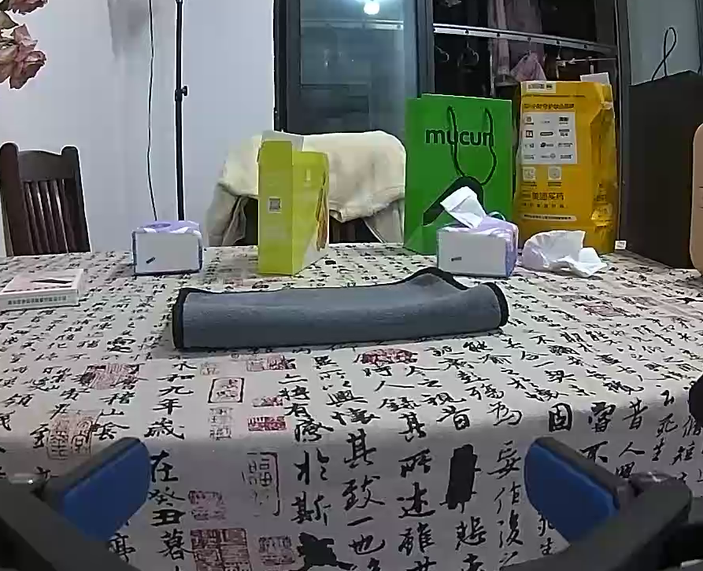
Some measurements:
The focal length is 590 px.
**Where in the image can you see a grey towel?**
[338, 311]

**Measure the point at [268, 326] to the calligraphy-print tablecloth seen at [342, 427], straight line.**
0.161m.

